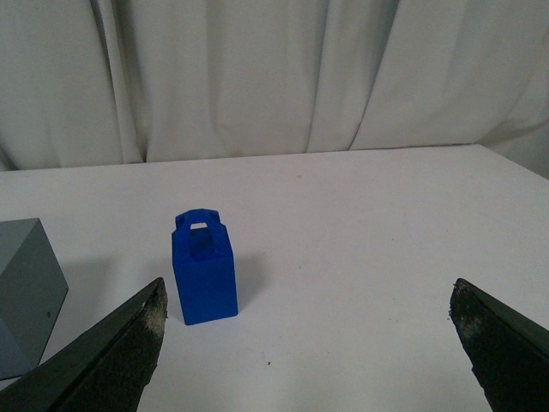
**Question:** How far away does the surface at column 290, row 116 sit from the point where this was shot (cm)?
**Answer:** Maybe 56 cm.

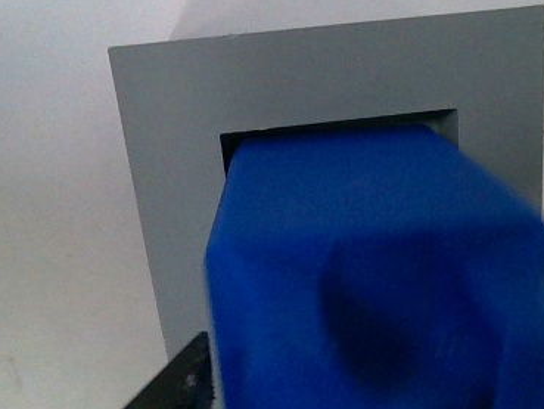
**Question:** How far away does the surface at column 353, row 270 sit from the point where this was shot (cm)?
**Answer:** Maybe 7 cm.

